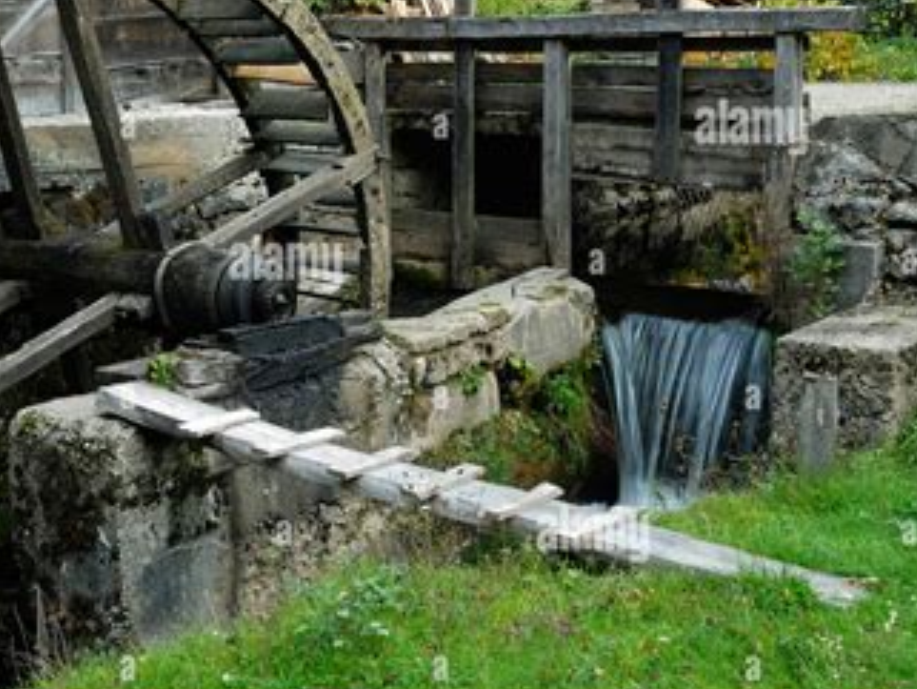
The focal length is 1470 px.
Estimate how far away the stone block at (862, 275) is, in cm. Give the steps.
Opposite edges: (864, 239), (856, 307)
True size ≈ 32.2 cm
Size in pixels = √((864 − 856)² + (307 − 239)²) = 68 px
Distance from the camera = focal length × true size ÷ size in pixels = 1470 × 32.2 ÷ 68 = 696.1 cm
